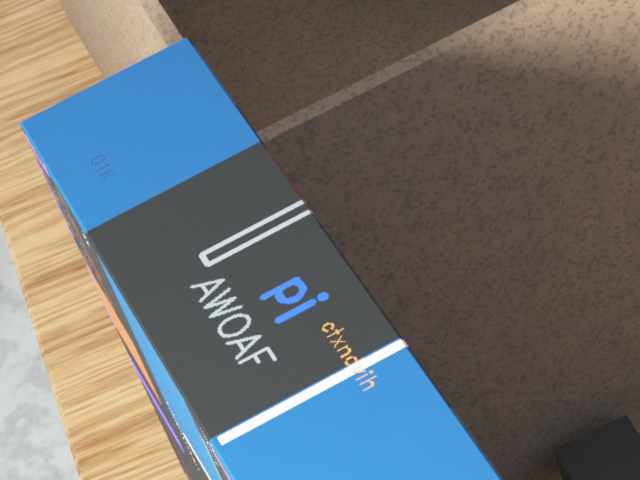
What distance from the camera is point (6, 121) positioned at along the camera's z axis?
3.857 feet

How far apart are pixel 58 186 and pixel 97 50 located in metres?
0.43

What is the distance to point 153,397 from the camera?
79.4 centimetres

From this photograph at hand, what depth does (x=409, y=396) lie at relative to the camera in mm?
626

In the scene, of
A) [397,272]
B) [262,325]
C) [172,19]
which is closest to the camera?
[262,325]

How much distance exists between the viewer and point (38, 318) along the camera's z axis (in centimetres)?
108.3

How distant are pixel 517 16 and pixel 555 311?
137mm

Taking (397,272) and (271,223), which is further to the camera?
(397,272)

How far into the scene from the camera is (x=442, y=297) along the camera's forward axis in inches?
34.37

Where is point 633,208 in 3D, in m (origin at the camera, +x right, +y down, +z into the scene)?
(0.110, -0.011, 0.885)

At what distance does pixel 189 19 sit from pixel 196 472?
0.45m

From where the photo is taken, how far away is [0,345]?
2.32 metres

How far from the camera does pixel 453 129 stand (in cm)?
82.6

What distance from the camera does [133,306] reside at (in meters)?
0.67

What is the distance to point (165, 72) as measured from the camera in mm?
732

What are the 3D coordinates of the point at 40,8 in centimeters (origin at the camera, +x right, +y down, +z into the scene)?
(-13.6, -11.2, 122.6)

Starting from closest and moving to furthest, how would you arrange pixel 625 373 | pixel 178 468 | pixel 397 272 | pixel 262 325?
1. pixel 262 325
2. pixel 397 272
3. pixel 625 373
4. pixel 178 468

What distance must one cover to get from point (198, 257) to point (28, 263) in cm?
44.0

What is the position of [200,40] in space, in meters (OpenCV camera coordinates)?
(-0.056, -0.093, 1.175)

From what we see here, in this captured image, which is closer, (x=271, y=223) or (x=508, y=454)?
(x=271, y=223)

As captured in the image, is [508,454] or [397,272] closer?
[397,272]

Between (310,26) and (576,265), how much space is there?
30.7 centimetres

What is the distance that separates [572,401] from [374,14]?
283mm
